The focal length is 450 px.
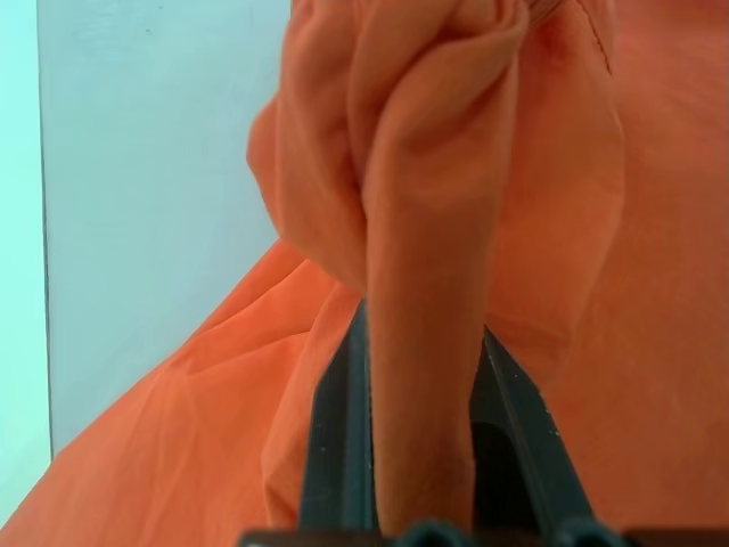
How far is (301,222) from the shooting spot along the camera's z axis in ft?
0.26

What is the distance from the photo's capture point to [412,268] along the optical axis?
0.06 meters

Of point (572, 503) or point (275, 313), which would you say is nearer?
point (572, 503)

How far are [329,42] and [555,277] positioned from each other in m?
0.07

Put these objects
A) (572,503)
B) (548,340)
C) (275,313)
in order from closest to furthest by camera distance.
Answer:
(572,503) → (548,340) → (275,313)

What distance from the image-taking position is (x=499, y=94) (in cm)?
6.7

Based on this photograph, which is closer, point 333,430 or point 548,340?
point 333,430

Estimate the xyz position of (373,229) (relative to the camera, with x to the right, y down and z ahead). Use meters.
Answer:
(0.001, -0.006, 0.065)

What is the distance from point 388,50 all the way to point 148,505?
140 mm

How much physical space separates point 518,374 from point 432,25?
0.05 metres

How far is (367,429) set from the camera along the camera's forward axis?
6.1cm

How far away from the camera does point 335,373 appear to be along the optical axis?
71 millimetres

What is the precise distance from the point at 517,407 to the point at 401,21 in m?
0.06

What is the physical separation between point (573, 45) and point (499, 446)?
0.272 feet

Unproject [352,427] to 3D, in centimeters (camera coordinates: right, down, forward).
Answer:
(-0.2, 2.2, 6.2)

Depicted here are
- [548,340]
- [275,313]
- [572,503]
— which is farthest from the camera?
[275,313]

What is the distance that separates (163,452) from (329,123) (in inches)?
4.60

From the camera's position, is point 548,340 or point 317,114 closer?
point 317,114

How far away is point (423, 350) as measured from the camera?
6.1 centimetres

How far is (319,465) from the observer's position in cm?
6.0

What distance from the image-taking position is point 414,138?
0.06m

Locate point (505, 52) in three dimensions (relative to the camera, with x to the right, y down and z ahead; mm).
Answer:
(20, -31, 65)

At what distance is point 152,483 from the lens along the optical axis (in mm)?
134
